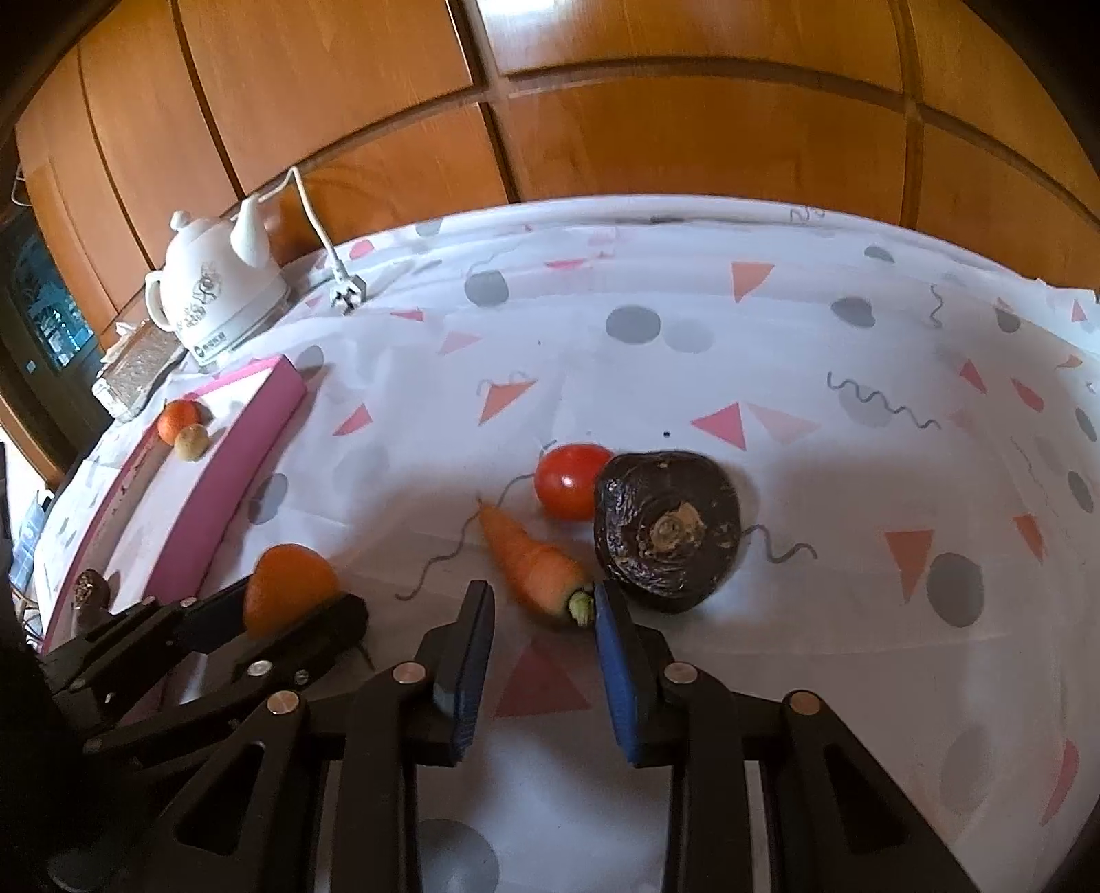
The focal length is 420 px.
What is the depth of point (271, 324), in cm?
38.4
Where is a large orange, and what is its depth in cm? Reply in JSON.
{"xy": [292, 581], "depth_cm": 11.9}
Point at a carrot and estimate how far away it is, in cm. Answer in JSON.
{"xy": [544, 578], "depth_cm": 11.9}
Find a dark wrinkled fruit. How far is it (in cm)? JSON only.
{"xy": [666, 510], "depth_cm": 11.5}
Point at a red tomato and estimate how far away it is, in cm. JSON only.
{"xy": [567, 472], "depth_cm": 13.9}
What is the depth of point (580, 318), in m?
0.230
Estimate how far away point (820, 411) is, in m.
0.159
